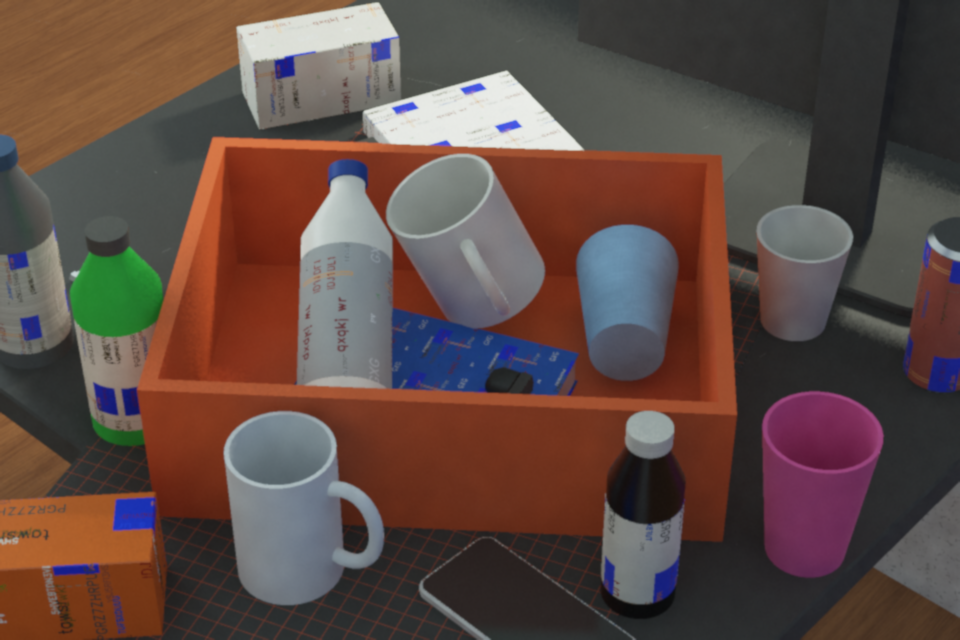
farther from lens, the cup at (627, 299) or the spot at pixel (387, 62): spot at pixel (387, 62)
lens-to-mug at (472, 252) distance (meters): 1.39
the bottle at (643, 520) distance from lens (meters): 1.23
